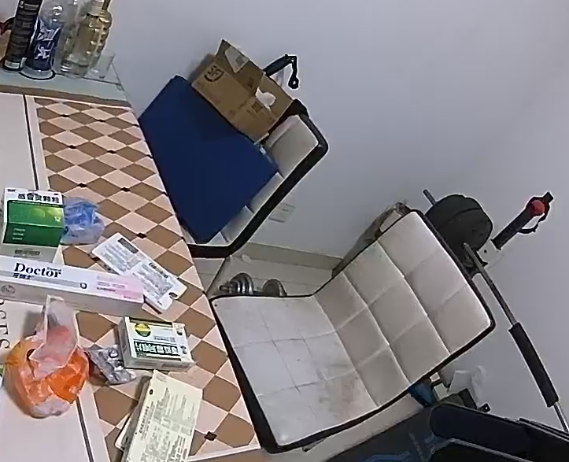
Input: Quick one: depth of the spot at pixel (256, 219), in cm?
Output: About 141.9 cm
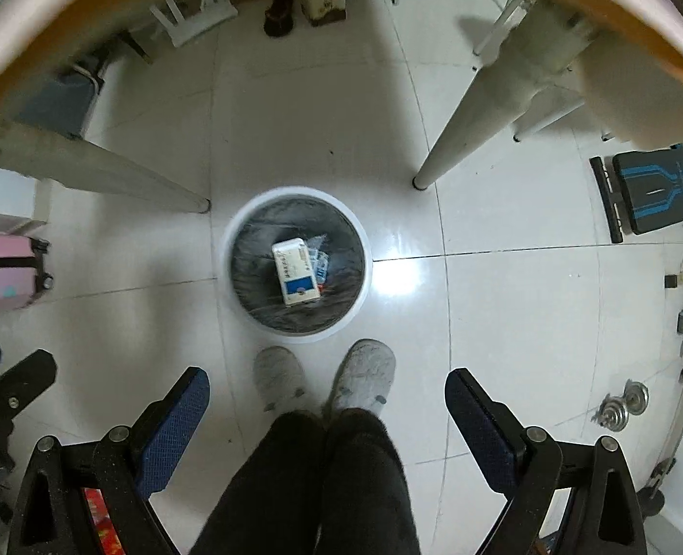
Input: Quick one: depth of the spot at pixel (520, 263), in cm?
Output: About 73.0 cm
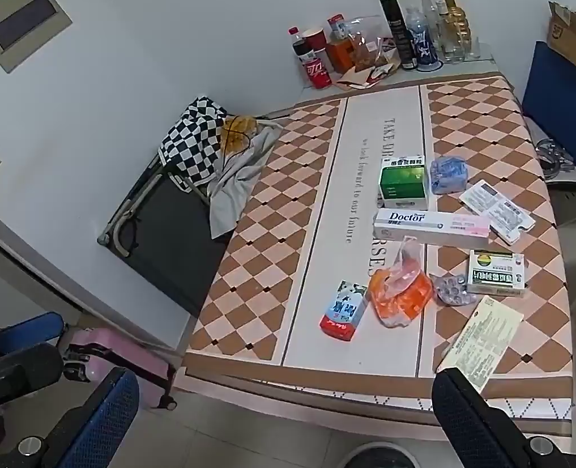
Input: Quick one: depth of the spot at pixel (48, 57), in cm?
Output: About 98.0 cm
